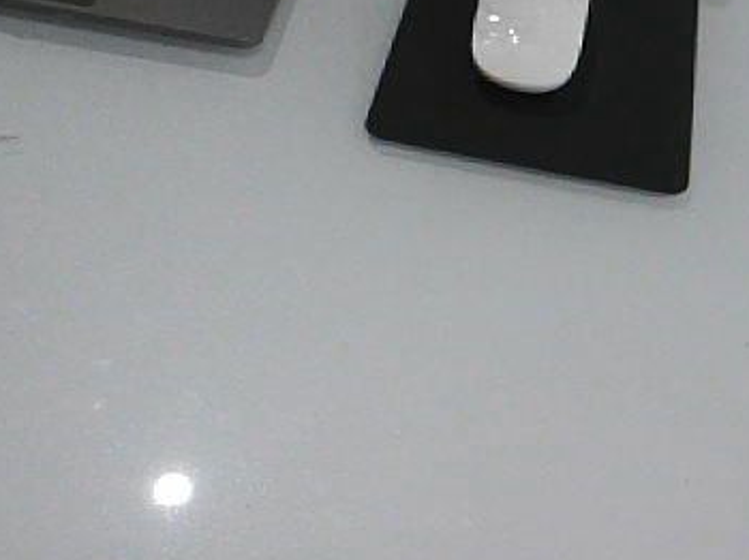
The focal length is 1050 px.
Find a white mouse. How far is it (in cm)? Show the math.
Location: (533, 7)
Opposite edges: (473, 20), (583, 37)
Size in the image = √((583 − 473)² + (37 − 20)²) = 111 px
Real size ≈ 5.9 cm
Distance = focal length × real size / size in the image = 1050 × 5.9 / 111 = 55.8 cm
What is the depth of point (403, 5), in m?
0.593
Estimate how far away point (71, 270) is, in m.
0.447
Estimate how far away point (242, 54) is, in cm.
54.5
